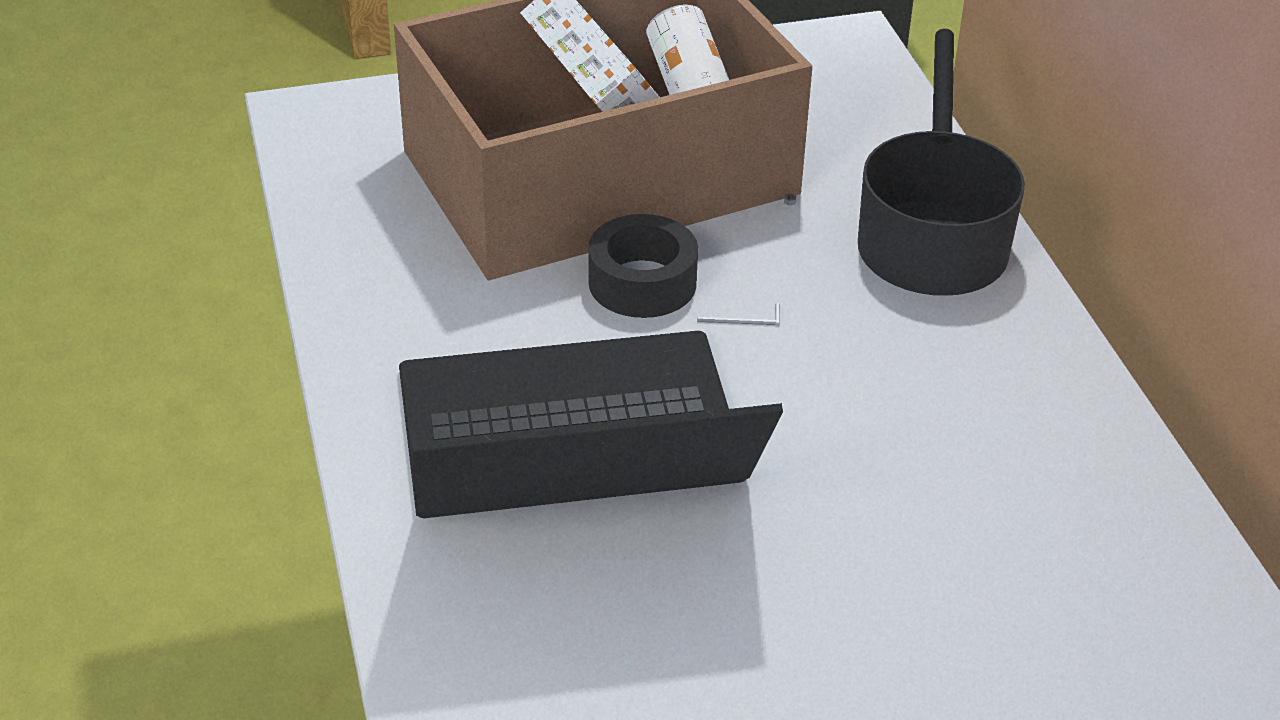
Tell me how far into the scene the hex key at <745, 321> sits, measured from the camera. In meters, please. Tell me briefly.
Maybe 1.94 m.

i need the depth for the laptop at <571, 400>
In meters, please. Tell me briefly.
The laptop at <571, 400> sits about 1.83 m away.

the camera and the surface at <650, 256> less than 0.97 m apart?
no

